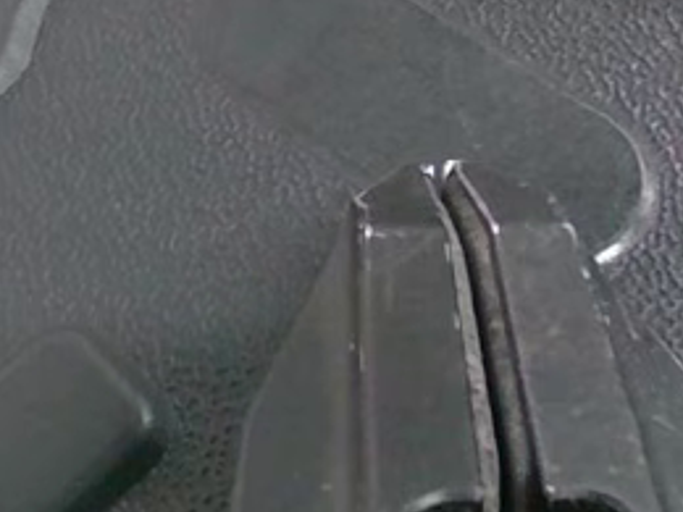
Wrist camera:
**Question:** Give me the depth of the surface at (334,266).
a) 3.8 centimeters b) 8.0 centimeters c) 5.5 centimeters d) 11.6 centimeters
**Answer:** b

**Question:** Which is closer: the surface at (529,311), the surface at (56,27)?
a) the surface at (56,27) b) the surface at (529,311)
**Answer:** b

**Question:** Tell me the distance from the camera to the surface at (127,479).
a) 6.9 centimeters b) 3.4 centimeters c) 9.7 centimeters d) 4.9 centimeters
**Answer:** c

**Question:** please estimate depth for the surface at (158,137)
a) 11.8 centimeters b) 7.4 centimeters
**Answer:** a

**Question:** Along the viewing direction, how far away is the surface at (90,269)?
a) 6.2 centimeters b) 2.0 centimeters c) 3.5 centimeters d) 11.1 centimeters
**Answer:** d

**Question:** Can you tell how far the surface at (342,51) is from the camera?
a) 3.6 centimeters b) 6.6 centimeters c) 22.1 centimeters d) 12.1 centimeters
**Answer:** d

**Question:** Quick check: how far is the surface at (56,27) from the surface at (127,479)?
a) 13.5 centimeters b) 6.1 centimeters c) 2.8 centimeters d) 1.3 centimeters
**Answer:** b

